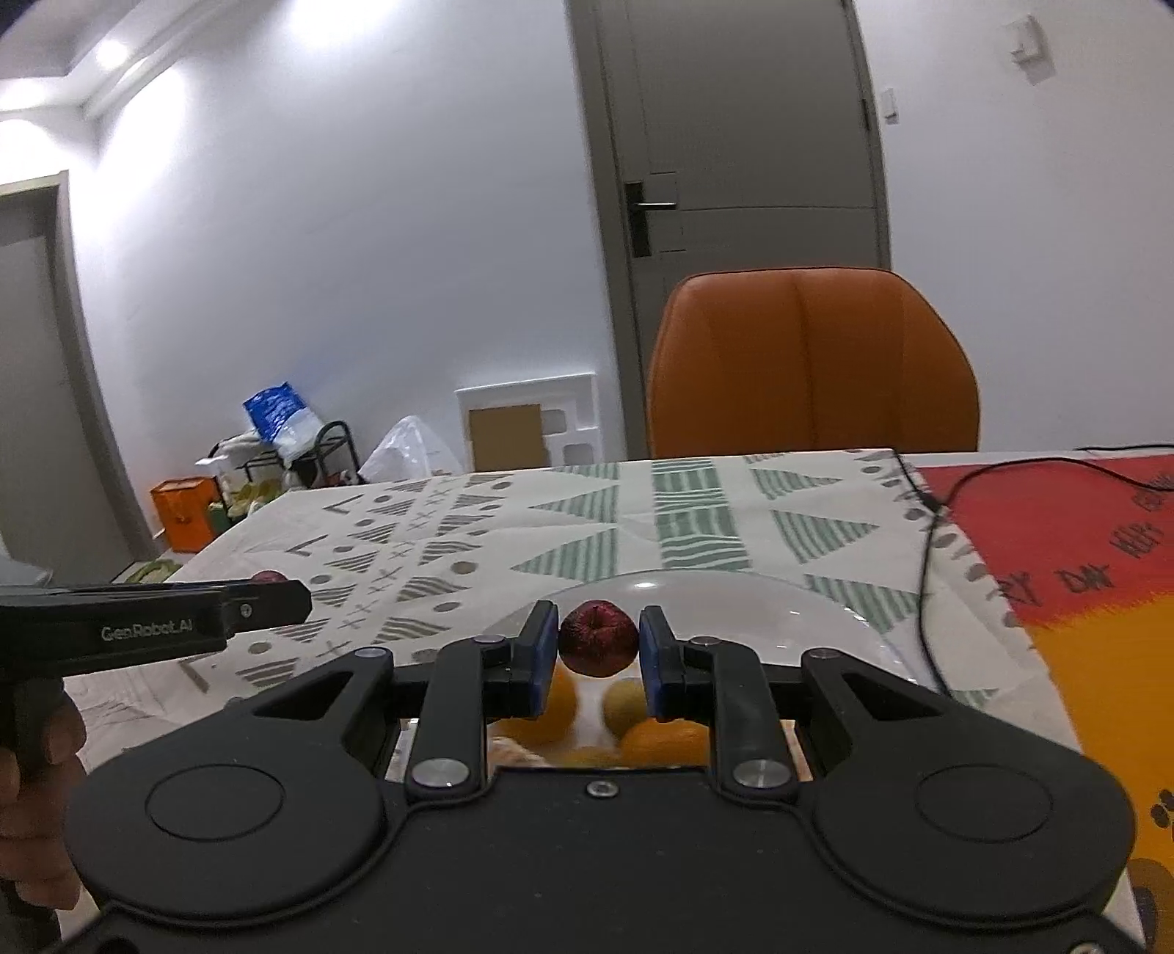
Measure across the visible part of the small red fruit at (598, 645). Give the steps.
Physical size: about 1.8 cm
Opposite edges: (598, 600), (598, 676)
Size in the image = 676 - 600 = 76 px
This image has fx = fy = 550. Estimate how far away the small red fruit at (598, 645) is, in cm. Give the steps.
Distance from the camera = focal length * physical size / size in the image = 550 * 1.8 / 76 = 13.0 cm
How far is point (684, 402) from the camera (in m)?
0.681
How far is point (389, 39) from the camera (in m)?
1.297
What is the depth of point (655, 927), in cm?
3.5
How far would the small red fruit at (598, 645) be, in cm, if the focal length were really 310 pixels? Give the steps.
Distance from the camera = focal length * physical size / size in the image = 310 * 1.8 / 76 = 7.3 cm
